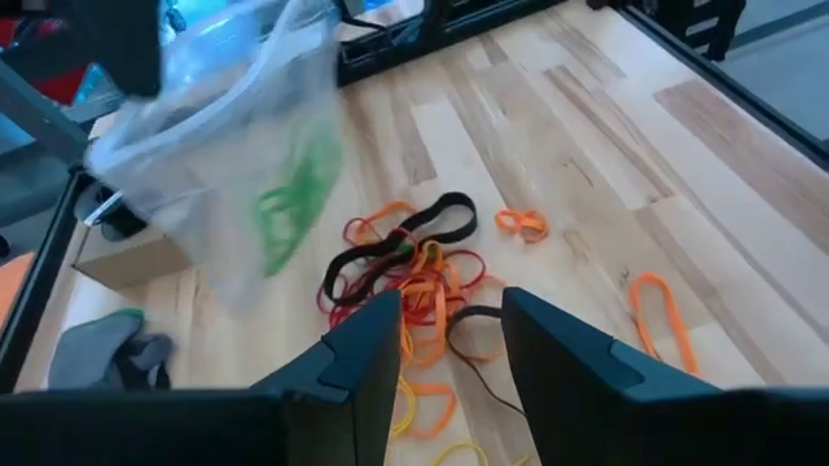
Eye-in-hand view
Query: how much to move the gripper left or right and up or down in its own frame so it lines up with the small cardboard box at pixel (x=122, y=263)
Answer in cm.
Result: Left by 30.1 cm, down by 10.8 cm
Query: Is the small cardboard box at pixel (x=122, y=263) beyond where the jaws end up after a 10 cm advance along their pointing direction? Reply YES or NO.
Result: YES
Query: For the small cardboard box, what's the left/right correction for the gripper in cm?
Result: Left by 30.1 cm
